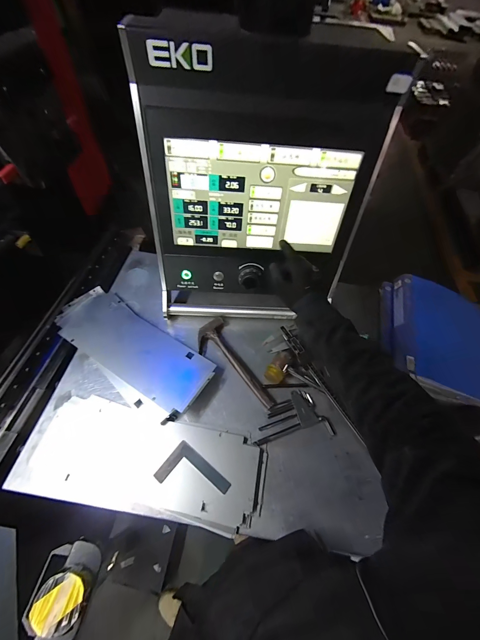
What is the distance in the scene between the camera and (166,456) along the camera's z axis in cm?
53.2

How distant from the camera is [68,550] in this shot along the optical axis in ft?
1.920

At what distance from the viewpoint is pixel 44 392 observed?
2.098 feet

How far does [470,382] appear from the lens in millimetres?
683

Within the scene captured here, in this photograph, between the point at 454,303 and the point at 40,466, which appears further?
the point at 454,303

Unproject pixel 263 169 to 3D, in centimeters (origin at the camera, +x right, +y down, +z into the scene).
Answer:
(4.3, -27.2, 48.5)

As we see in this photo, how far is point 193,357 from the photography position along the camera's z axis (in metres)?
0.642

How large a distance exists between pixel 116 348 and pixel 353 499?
0.598 metres

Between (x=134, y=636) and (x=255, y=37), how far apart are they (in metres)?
1.721

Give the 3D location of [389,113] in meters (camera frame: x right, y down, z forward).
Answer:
(0.241, -0.334, 0.433)

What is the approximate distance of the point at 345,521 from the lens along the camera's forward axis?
1.635ft

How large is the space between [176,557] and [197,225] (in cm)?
139.9

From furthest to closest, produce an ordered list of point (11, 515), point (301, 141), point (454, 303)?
1. point (454, 303)
2. point (11, 515)
3. point (301, 141)

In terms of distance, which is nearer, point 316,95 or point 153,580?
point 316,95

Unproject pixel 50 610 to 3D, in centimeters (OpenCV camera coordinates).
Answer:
(-35.0, 53.5, 49.4)

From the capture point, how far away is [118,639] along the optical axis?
938 mm

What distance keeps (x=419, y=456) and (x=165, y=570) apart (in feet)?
4.223

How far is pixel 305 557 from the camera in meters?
0.359

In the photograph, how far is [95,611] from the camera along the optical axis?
100.1 centimetres

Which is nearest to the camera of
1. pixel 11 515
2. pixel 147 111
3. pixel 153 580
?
pixel 147 111

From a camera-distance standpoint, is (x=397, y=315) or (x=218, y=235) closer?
(x=218, y=235)

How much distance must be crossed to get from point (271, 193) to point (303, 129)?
0.119 meters

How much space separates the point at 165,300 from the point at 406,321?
0.616 metres
